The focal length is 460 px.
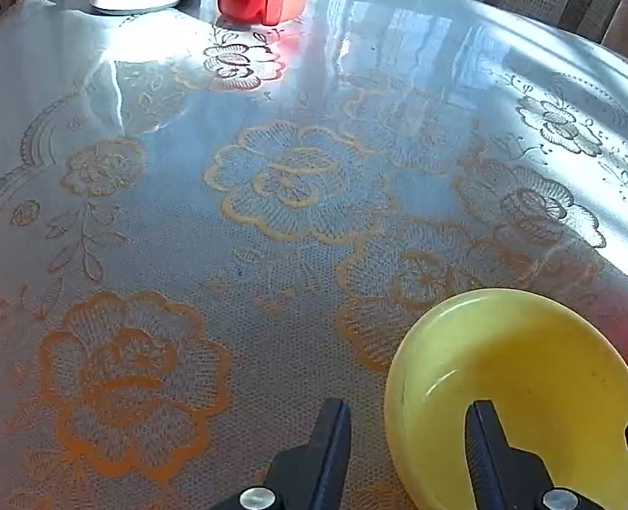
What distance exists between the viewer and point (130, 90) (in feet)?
1.06

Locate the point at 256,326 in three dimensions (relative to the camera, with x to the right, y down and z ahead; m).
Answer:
(-0.027, 0.033, 0.211)

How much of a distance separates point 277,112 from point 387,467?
0.25 meters

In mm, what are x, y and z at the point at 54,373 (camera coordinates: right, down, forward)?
(-122, 50, 182)

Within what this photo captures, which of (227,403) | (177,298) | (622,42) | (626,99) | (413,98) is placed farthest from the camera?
(622,42)

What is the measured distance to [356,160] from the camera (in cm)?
29.6

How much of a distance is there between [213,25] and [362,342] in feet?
1.18

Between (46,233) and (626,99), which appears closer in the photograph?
(46,233)

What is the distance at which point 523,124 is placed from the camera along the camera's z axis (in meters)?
0.37

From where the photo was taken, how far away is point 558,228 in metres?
0.28

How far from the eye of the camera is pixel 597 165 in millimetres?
349

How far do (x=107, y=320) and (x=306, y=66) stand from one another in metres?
0.27

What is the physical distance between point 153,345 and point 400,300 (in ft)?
0.40

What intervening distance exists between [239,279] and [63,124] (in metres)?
0.20

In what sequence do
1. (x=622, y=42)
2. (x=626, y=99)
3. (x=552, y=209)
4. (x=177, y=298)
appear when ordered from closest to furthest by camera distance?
(x=177, y=298) → (x=552, y=209) → (x=626, y=99) → (x=622, y=42)

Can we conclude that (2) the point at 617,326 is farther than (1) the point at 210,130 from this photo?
No

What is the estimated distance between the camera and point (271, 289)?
22.4 centimetres

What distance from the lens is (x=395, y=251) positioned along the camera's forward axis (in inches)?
9.84

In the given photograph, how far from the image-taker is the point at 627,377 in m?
0.16

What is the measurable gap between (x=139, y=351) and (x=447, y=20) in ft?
1.71

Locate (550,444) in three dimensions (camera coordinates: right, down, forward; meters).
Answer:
(0.108, 0.088, 0.180)

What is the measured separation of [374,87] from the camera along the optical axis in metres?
0.36

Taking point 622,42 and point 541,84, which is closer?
point 541,84
